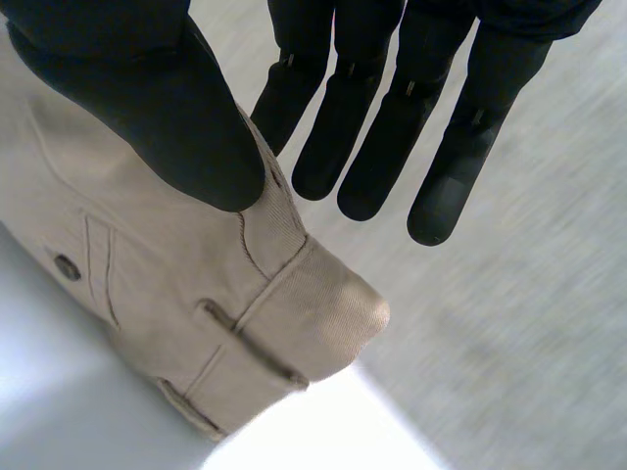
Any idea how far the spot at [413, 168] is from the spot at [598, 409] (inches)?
My estimate is 16.5 in.
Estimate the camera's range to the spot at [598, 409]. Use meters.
0.521 m, roughly.
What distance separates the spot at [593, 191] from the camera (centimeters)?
It's about 52.6 cm away.
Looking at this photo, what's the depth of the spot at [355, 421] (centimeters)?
Close to 51.1 cm.
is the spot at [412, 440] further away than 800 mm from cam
no
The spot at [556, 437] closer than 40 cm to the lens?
no
